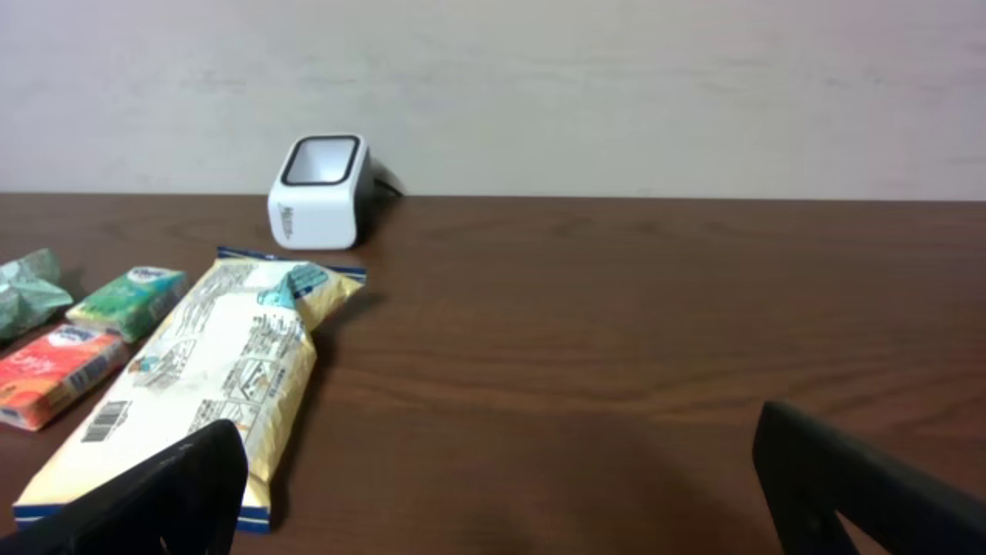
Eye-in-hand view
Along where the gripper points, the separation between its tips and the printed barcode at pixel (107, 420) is 0.146 m.
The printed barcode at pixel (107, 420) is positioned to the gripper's left.
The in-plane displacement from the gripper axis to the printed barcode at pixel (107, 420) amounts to 0.216 m left and 0.119 m down.
